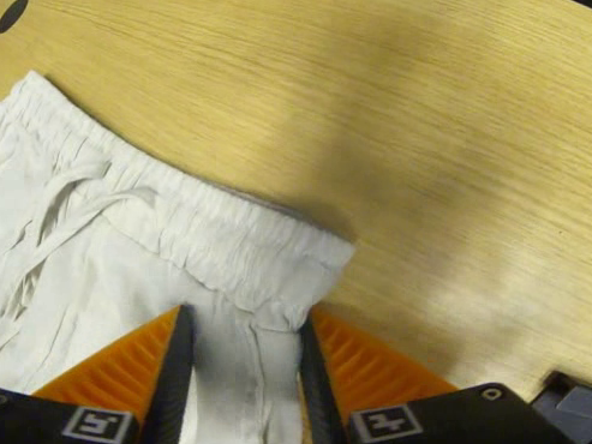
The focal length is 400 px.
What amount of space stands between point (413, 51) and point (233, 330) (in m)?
0.158

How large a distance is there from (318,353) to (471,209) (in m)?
0.083

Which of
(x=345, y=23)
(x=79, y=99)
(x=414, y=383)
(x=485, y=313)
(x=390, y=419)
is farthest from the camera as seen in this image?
(x=79, y=99)

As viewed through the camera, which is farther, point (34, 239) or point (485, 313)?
point (34, 239)

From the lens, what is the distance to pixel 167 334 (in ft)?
0.422

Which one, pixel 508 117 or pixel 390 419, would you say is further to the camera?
pixel 508 117

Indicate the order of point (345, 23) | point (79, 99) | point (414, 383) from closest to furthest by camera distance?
point (414, 383) < point (345, 23) < point (79, 99)

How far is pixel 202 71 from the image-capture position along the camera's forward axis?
183mm

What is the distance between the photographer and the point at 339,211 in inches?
6.09

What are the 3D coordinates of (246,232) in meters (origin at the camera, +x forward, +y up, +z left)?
(0.153, -0.005, 0.019)

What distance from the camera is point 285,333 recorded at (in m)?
0.144

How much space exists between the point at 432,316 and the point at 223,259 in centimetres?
8.7

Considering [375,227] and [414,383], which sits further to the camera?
[375,227]

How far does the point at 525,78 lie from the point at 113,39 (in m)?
0.249

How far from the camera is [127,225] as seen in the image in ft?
0.552

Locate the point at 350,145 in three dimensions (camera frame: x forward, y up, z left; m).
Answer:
(0.157, 0.035, -0.023)

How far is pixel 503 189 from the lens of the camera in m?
0.138

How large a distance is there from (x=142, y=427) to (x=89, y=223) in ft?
0.428

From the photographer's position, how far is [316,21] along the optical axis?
0.170 metres

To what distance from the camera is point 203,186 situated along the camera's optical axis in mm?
163

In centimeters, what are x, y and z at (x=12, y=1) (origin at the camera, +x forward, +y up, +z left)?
(26.9, 26.6, 31.2)

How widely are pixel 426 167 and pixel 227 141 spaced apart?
91mm

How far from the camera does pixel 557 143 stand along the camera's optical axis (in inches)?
5.21
